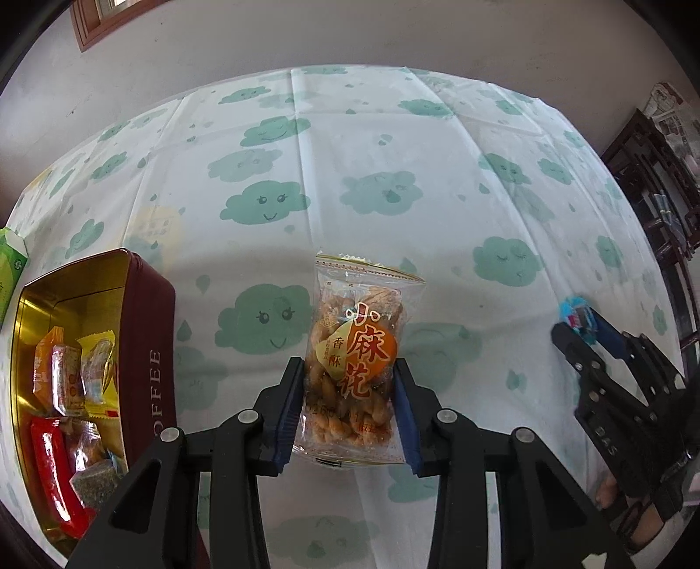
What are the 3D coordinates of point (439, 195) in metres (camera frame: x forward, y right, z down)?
(0.200, 0.074, -0.083)

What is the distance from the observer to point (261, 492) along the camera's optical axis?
0.119 metres

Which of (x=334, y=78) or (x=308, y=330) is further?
(x=334, y=78)

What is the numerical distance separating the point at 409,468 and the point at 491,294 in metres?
0.127

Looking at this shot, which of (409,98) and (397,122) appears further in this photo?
(409,98)

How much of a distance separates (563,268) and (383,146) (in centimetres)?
20.0

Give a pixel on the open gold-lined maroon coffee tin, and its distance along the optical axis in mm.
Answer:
[148, 332], 118 mm

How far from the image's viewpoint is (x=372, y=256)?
0.576 ft

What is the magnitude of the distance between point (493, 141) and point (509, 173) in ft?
0.193

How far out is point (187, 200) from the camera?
18.8 cm

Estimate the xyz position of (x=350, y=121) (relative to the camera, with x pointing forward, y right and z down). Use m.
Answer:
(0.232, 0.002, -0.179)

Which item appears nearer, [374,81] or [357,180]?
[357,180]

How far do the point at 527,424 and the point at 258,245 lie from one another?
22.3 cm

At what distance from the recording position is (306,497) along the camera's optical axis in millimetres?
120

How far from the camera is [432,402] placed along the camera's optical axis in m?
0.083

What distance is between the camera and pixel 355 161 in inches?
8.23

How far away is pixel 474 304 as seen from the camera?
0.168 metres

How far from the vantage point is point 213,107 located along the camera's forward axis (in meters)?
0.245
